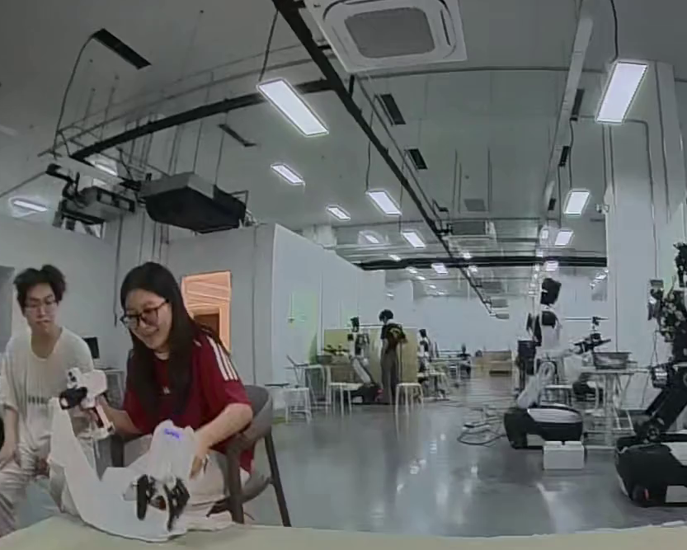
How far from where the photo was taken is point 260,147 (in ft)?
26.110

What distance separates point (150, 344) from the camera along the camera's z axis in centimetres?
145.4

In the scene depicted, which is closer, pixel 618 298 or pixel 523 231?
pixel 618 298

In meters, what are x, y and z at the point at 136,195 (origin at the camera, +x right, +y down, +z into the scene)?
(-3.459, -1.415, 7.520)

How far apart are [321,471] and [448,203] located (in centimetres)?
582.3

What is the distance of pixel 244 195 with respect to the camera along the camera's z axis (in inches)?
320.00

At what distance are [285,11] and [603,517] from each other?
4260mm

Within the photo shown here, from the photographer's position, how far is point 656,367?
222.5cm

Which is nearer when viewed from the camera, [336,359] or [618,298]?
[618,298]

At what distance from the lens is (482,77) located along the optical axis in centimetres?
627.2

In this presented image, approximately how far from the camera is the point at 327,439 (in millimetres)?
4862

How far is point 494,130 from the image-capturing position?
703.8 centimetres

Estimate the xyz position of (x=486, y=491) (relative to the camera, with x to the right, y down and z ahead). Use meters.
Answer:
(0.861, 1.369, 2.656)

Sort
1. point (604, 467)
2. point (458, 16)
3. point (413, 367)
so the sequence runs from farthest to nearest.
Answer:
point (413, 367) → point (458, 16) → point (604, 467)

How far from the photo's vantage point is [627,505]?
1985 mm

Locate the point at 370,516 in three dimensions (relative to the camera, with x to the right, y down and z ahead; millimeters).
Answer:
(93, 1359, 2458)

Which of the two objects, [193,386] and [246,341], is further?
[246,341]

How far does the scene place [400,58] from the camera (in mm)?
3737

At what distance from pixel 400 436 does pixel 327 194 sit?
4.887 meters

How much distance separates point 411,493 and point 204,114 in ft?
15.845

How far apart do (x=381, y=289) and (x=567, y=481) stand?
18.888ft

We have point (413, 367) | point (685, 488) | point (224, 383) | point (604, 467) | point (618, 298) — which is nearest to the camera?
point (224, 383)

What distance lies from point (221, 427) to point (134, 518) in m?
0.370
